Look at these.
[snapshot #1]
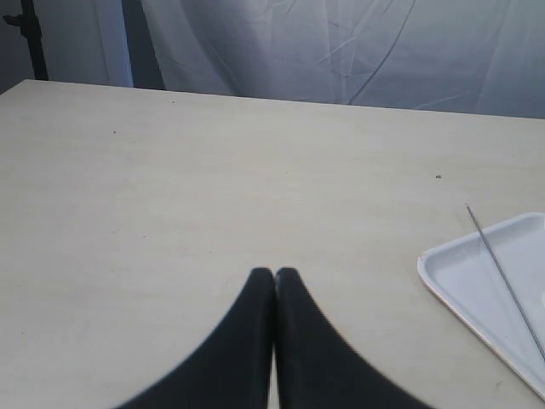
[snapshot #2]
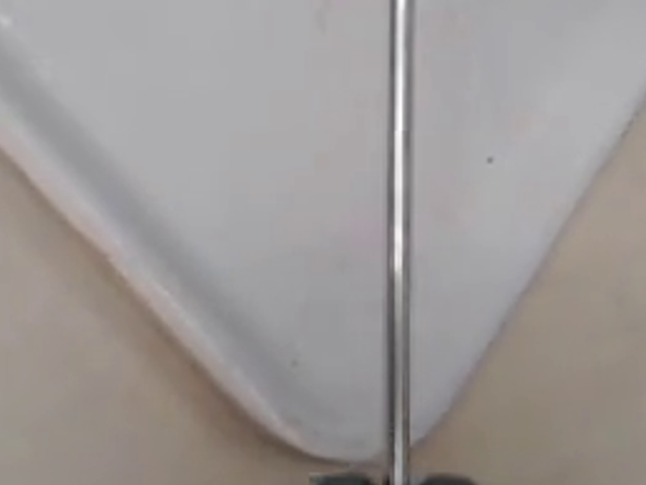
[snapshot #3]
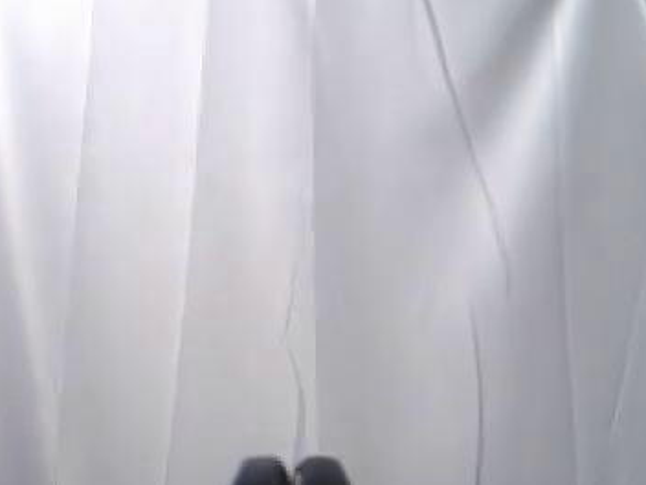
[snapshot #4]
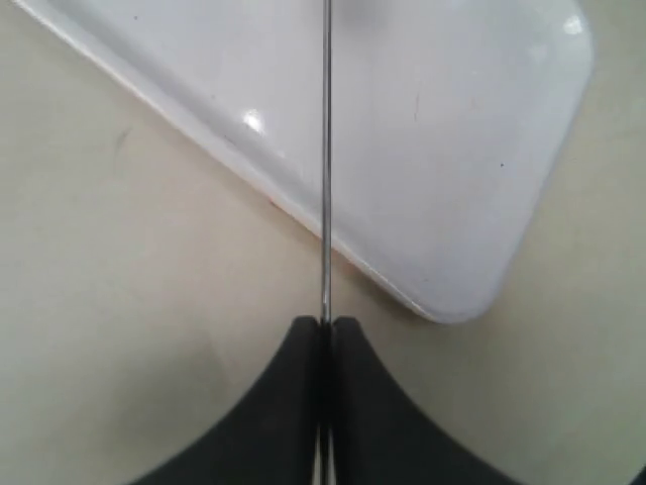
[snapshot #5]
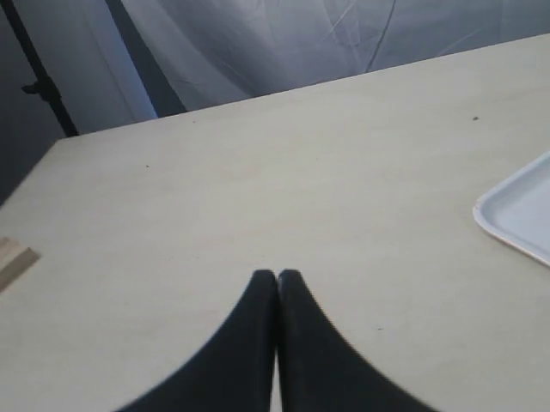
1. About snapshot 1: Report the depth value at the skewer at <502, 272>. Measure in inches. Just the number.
14.5
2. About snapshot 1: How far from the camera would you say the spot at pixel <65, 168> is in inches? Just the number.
17.9
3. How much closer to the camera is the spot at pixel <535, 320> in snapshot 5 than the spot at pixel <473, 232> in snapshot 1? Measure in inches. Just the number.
5.7
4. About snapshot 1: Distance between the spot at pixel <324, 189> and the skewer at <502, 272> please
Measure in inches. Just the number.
7.2
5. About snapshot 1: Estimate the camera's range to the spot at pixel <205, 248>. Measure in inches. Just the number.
14.4
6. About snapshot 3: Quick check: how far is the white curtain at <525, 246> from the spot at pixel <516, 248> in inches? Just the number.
0.4
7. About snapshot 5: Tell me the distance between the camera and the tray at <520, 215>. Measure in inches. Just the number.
13.3
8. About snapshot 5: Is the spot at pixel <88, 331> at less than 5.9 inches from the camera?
no
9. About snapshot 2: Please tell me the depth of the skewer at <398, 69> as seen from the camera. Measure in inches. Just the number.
10.1
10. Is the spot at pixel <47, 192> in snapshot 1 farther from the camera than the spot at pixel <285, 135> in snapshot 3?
no
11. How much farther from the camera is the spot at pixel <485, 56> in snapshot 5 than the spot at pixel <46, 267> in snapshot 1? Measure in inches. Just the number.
10.3
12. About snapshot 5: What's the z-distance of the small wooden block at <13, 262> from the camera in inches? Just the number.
16.7
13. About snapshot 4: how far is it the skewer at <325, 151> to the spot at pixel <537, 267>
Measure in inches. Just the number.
4.7
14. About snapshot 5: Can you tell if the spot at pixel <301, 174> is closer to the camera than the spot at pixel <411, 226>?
no
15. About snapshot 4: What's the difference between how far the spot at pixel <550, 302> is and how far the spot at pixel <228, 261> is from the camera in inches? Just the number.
2.6
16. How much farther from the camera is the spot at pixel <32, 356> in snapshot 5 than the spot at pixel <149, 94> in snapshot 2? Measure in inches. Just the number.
4.6
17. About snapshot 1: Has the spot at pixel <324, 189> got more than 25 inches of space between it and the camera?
no
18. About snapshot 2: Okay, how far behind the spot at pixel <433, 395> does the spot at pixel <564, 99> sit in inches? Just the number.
1.9
